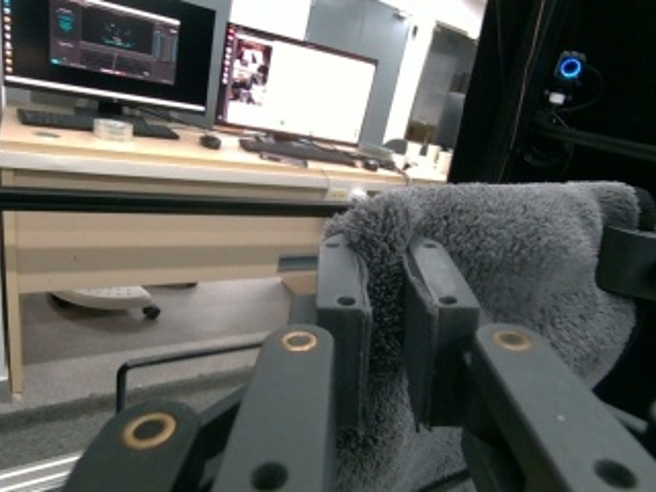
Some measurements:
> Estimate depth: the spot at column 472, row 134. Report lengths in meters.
1.413
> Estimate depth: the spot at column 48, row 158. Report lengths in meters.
1.077
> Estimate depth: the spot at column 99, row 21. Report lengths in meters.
1.386
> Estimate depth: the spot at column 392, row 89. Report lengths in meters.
4.952
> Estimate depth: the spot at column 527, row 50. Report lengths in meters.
1.333
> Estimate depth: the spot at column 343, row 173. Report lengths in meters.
1.599
